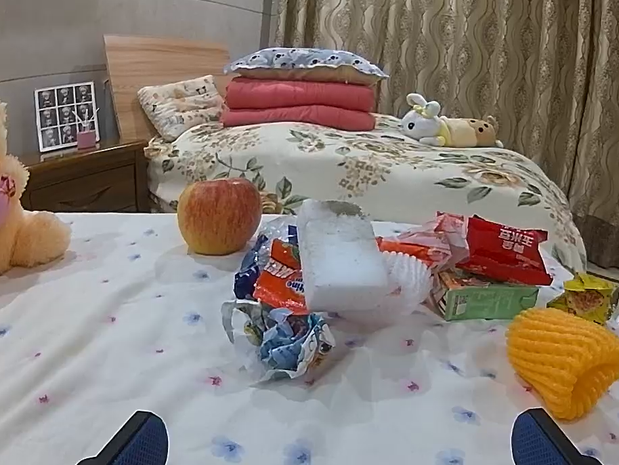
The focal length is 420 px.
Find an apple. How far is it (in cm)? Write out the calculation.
Pixel: (218, 214)
Edge pixels: (177, 219), (261, 214)
Size in the image = sqrt((261 - 177)^2 + (219 - 214)^2) = 84 px
Physical size: about 8.6 cm
Distance = focal length * physical size / size in the image = 420 * 8.6 / 84 = 43.0 cm
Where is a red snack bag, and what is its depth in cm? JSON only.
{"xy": [504, 250], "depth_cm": 31.0}
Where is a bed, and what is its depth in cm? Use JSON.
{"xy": [358, 167], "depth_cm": 110.1}
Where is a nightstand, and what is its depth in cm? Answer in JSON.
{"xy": [87, 179], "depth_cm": 112.8}
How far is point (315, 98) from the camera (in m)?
1.39
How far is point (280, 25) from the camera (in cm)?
210.6
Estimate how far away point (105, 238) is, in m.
0.45
